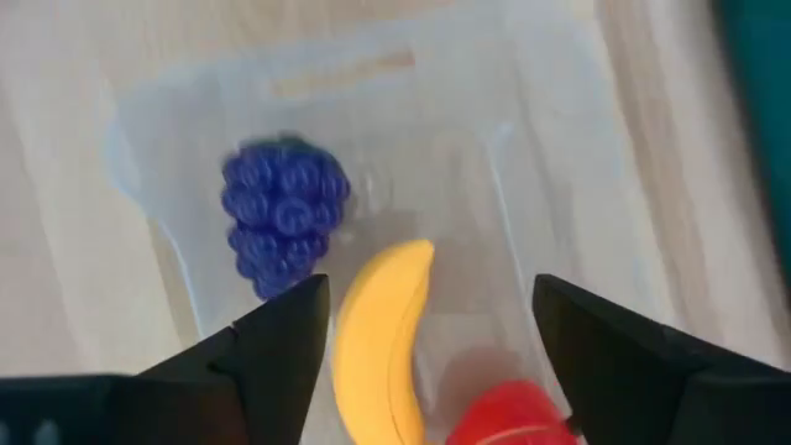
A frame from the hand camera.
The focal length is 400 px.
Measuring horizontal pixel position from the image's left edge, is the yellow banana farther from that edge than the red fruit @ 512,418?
No.
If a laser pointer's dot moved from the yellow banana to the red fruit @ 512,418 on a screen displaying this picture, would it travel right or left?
Right.
